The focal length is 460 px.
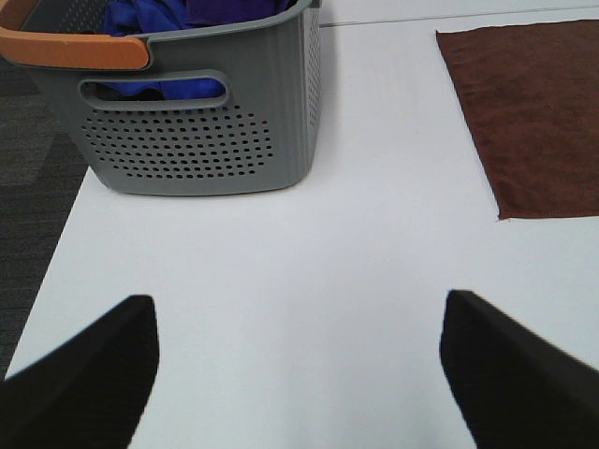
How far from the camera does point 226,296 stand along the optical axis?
0.41 m

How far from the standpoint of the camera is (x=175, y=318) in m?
0.40

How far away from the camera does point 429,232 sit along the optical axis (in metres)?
0.44

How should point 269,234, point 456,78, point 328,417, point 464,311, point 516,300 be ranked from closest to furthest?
point 464,311 → point 328,417 → point 516,300 → point 269,234 → point 456,78

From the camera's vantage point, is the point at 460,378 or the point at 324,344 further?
the point at 324,344

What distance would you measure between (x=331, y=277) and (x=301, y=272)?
0.03m

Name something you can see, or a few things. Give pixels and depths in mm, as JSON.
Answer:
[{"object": "orange-topped handle", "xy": [76, 48], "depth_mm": 335}]

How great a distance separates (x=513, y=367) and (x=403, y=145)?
1.450 feet

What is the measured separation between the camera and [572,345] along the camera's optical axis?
35.9 centimetres

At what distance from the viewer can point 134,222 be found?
473 mm

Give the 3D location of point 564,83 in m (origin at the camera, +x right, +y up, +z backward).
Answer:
(0.317, 0.143, -0.553)

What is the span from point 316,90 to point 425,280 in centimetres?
22.8

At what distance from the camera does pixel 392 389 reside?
349 mm

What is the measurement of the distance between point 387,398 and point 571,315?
0.17 m

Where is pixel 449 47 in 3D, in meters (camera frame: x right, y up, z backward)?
(0.202, 0.209, -0.620)

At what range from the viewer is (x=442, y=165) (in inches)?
19.27

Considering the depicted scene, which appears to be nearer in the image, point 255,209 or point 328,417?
point 328,417

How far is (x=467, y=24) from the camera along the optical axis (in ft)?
2.14
